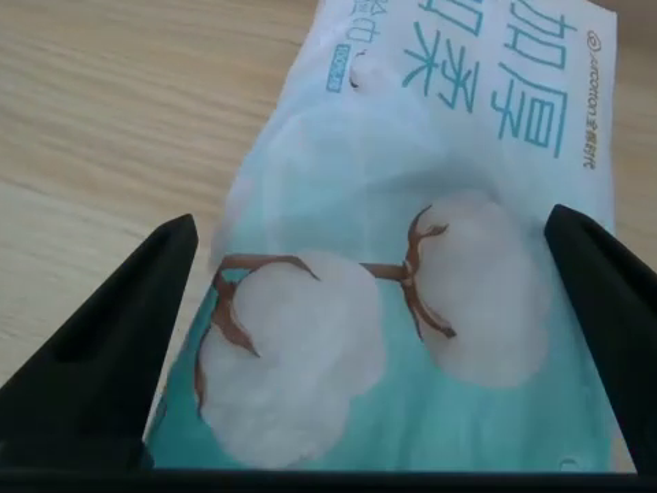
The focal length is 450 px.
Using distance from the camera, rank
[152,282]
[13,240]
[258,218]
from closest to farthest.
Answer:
[152,282] < [258,218] < [13,240]

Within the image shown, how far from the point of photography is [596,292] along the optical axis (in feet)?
0.32

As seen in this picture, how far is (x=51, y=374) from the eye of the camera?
75 mm

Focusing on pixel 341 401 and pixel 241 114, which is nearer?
pixel 341 401

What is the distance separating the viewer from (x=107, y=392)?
0.07 meters

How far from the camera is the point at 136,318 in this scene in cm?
8.8

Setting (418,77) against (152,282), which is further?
(418,77)

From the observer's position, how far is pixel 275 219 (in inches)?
4.80

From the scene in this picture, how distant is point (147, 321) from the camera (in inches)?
3.62

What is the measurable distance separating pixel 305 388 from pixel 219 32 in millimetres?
208

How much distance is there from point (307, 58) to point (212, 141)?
0.269 feet

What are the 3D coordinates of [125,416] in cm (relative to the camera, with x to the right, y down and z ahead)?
(-3.6, 3.1, 8.2)

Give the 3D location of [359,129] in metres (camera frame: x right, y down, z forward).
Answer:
(0.009, -0.035, 0.134)

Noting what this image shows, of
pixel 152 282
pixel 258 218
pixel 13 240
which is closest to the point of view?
pixel 152 282

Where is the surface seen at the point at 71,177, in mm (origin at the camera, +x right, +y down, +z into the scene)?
(-118, -32, 210)

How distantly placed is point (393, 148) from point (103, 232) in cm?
13.7

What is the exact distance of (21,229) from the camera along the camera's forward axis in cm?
20.0

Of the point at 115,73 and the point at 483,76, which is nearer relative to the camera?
the point at 483,76

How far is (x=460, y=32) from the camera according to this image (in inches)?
5.95

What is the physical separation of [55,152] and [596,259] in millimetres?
227

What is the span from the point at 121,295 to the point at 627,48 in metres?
0.27

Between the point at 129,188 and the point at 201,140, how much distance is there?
1.57 inches

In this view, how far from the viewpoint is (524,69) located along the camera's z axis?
0.504ft
